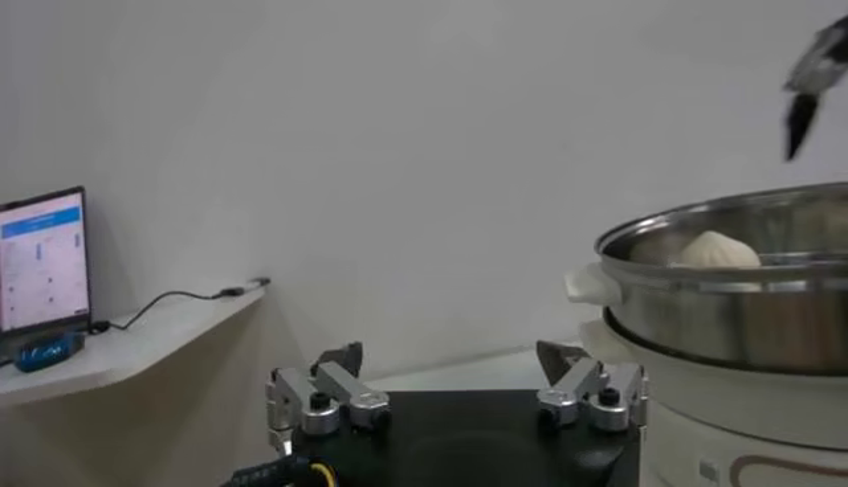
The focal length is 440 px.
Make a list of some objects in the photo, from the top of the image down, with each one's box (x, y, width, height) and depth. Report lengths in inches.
stainless steel steamer pot: [567, 183, 281, 192], 10.6 in
laptop: [0, 187, 91, 154], 28.8 in
white steamed bun: [678, 230, 84, 37], 17.3 in

